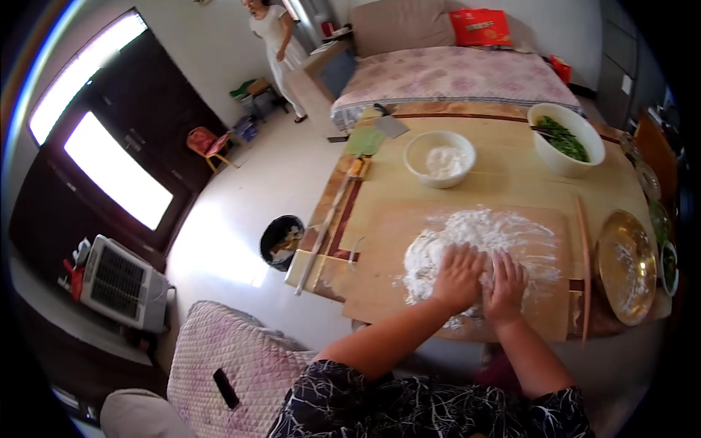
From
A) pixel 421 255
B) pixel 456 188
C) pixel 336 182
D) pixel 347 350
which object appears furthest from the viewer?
pixel 336 182

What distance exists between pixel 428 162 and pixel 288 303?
1.502 meters

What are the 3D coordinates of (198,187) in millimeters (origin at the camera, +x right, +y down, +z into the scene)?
(-1806, -344, 2243)

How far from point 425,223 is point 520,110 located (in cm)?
72.6

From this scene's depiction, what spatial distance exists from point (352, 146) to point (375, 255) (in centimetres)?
48.7

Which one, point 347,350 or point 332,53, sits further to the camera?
point 332,53

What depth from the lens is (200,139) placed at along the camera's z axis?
201.5 cm

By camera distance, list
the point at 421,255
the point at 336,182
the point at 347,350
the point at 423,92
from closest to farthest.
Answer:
the point at 347,350 → the point at 421,255 → the point at 336,182 → the point at 423,92

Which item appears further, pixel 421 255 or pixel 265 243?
pixel 265 243

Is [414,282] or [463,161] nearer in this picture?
[414,282]

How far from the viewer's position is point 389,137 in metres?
0.820

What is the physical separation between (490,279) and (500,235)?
0.180 m

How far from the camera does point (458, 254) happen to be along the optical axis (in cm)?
38.5

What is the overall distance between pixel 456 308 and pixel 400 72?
146.0 cm

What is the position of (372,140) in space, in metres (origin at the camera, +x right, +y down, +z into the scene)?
(0.089, -0.299, 0.842)

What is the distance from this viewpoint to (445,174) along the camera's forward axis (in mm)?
588

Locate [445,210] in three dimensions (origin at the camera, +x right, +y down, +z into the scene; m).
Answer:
(0.253, -0.016, 0.554)

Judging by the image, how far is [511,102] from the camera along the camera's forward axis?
832 mm

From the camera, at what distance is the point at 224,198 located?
74.81 inches

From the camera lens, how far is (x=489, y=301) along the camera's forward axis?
12.35 inches

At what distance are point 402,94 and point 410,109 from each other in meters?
0.361

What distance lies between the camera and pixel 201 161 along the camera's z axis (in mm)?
2203

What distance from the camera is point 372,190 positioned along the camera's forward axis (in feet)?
2.315
